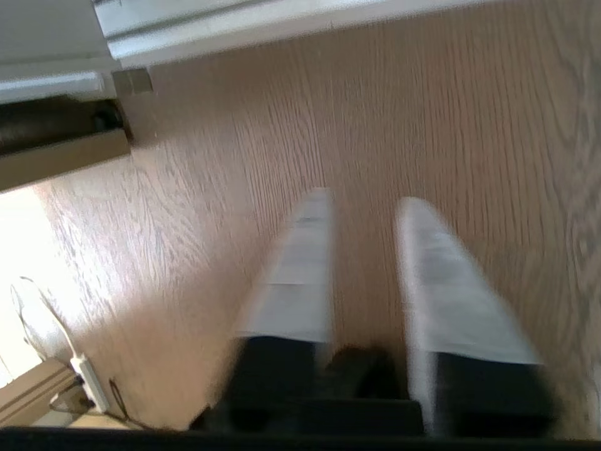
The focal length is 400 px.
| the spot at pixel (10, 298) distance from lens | 59.8 inches |
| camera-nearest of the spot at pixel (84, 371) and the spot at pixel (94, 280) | The spot at pixel (94, 280) |
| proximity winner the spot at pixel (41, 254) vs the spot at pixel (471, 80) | The spot at pixel (471, 80) |
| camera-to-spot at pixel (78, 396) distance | 56.8 inches |
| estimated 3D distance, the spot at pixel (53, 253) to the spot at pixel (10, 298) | 23.6 inches |
